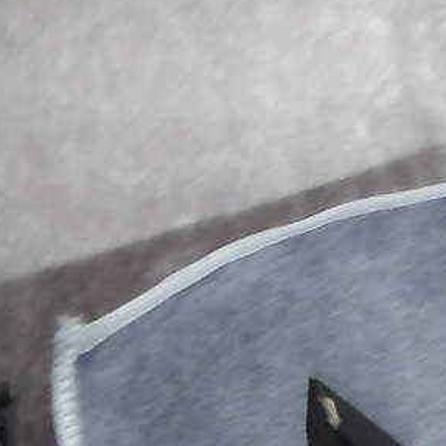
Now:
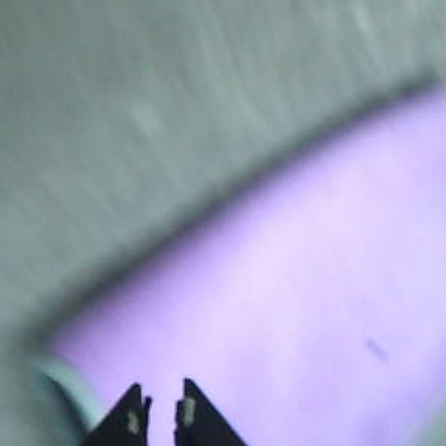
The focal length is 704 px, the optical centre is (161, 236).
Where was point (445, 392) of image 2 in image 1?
out of view
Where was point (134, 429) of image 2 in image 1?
on the gripper
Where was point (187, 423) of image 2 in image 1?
on the gripper
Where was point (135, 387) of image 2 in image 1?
on the gripper
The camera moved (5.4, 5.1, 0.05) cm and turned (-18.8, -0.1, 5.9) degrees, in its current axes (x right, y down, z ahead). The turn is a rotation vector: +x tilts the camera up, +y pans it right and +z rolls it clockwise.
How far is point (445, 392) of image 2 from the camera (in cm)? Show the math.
Same point in image 1: out of view, so can't triangulate
Estimated depth ≈ 32.8 cm
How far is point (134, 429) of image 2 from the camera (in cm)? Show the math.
Same point in image 1: it moves with the camera, so can't triangulate
Estimated depth ≈ 10.5 cm
